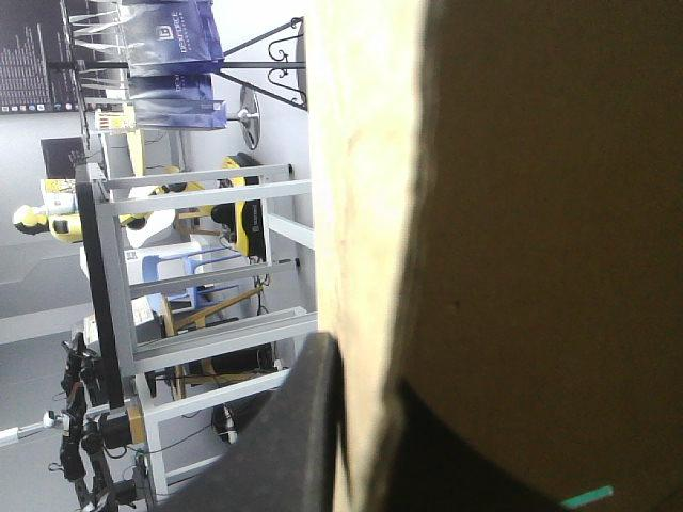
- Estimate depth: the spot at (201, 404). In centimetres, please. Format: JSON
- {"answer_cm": 198.7}
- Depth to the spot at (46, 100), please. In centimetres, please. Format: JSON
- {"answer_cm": 438.9}
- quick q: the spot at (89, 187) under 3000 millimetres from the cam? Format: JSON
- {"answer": true}
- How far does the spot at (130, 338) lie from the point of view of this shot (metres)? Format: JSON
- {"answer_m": 1.848}
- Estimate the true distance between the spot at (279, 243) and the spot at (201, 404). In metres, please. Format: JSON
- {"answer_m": 1.452}
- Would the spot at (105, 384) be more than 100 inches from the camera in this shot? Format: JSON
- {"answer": false}
